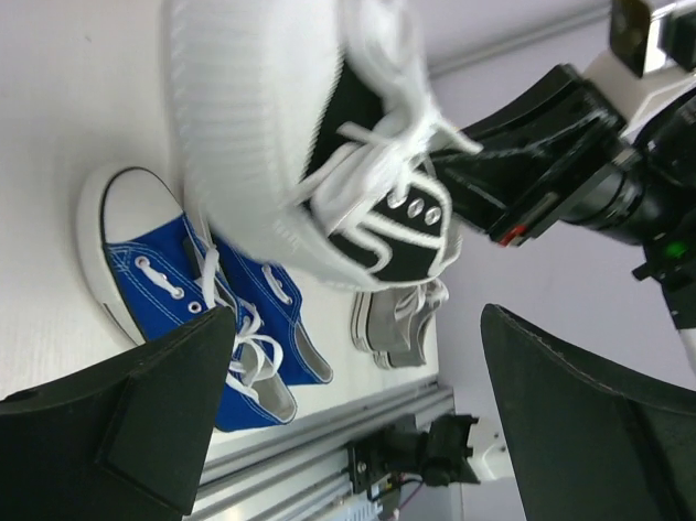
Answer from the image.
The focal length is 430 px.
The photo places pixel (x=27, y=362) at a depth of 285 millimeters.
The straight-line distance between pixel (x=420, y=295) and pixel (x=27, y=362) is 474 millimeters.
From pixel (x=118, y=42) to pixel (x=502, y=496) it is 931 millimeters.
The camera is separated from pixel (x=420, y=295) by 634 millimeters.
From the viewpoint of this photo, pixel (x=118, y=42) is 362 millimeters away.
